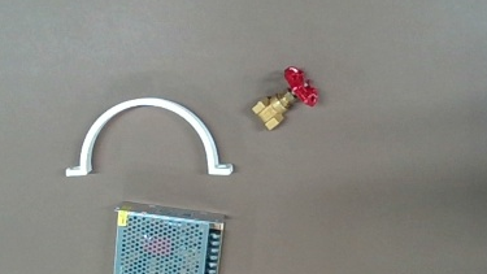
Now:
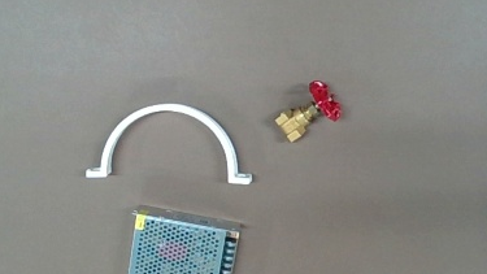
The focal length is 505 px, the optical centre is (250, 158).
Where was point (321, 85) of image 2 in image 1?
[296, 70]
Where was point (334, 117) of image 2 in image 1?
[311, 102]
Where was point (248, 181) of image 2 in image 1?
[229, 171]
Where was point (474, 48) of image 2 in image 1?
[449, 26]
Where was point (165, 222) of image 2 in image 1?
[148, 217]
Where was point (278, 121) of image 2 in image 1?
[255, 109]
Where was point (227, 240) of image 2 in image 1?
[212, 232]
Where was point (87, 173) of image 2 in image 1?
[67, 172]
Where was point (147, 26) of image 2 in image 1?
[118, 21]
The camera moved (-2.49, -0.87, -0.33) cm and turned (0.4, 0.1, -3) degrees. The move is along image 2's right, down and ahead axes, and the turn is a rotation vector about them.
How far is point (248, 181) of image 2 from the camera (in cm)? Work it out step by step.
In image 1: (229, 171)
Lens distortion: small
Without the rotation = (229, 171) rotated by (-0.4, -0.1, 3) degrees = (227, 173)
Shift in x = 227 - 248 = -21 px
Pixels from centre = 227 - 250 = -23 px
Depth = (focal length × move right - pixels from centre × move ahead) / shift = (505 × (-2.49) - (-23) × (-0.33)) / (-21) = (-1257.45 - 7.59) / (-21) = -1265.04 / (-21) = 60.2 cm
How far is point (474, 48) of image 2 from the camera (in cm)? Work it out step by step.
In image 1: (449, 26)
Lens distortion: small
Without the rotation = (449, 26) rotated by (-0.4, -0.1, 3) degrees = (454, 40)
Shift in x = 454 - 474 = -20 px
Pixels from centre = 454 - 250 = 204 px
Depth = (focal length × move right - pixels from centre × move ahead) / shift = (505 × (-2.49) - 204 × (-0.33)) / (-20) = (-1257.45 - (-67.32)) / (-20) = -1190.13 / (-20) = 59.5 cm
